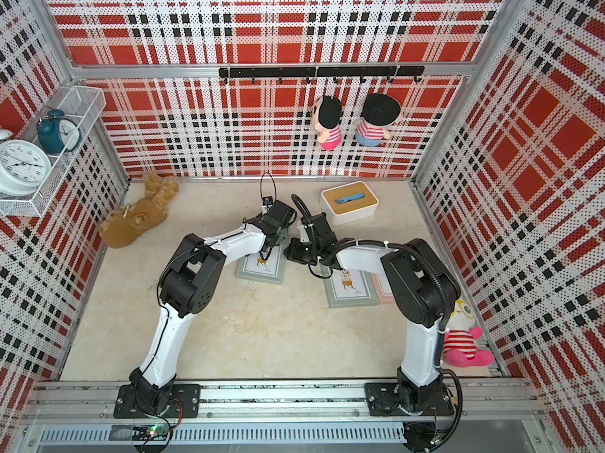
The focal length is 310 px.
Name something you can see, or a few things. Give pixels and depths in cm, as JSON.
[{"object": "doll with blue clothes", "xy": [372, 127], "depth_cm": 99.0}, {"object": "doll with pink clothes", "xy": [326, 121], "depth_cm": 95.1}]
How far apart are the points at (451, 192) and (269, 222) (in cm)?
69.5
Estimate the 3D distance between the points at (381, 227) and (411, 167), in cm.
33.4
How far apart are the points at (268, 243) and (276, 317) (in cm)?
26.3
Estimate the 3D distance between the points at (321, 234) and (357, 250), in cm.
15.0
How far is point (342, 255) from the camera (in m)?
0.73
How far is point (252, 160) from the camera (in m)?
1.25
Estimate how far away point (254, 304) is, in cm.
91.2
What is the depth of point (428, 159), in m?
1.17
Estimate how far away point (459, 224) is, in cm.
103.4
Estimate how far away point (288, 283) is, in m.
0.96
